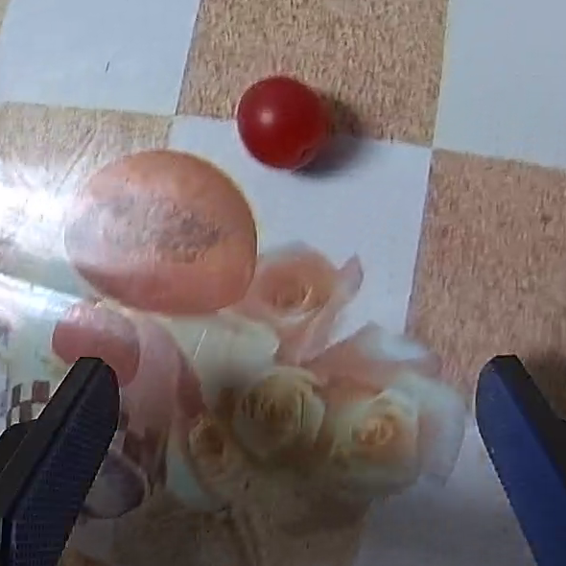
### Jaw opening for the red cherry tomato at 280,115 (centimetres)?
2.2cm

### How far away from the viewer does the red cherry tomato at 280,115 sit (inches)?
5.0in

